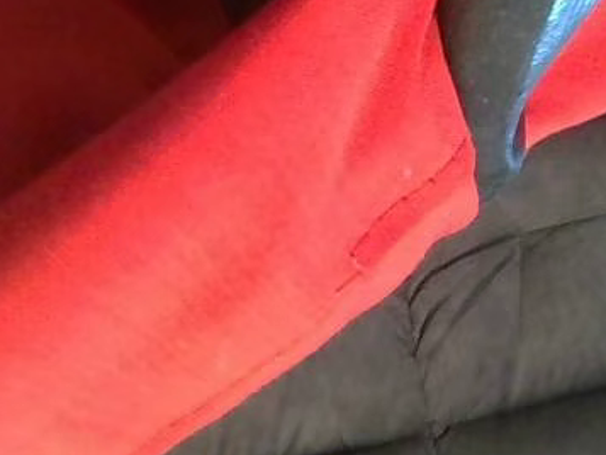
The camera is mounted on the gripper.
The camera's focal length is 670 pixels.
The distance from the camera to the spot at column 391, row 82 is 6.0 centimetres.
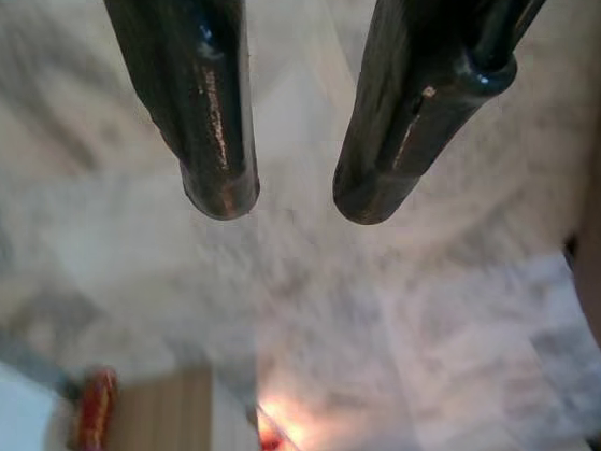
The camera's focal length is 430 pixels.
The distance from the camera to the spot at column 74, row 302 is 112.8 centimetres.
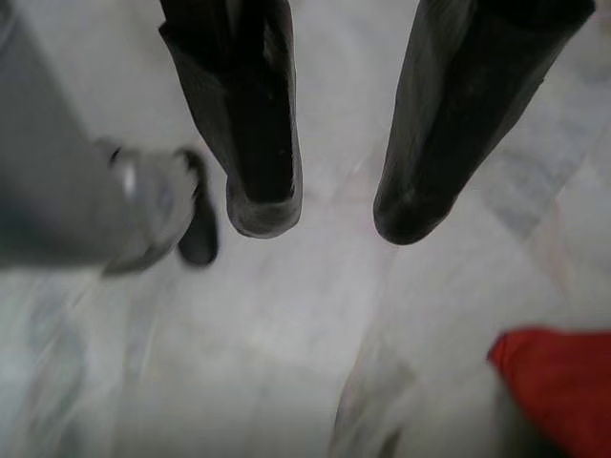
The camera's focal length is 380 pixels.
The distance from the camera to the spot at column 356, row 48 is 64.5 centimetres.
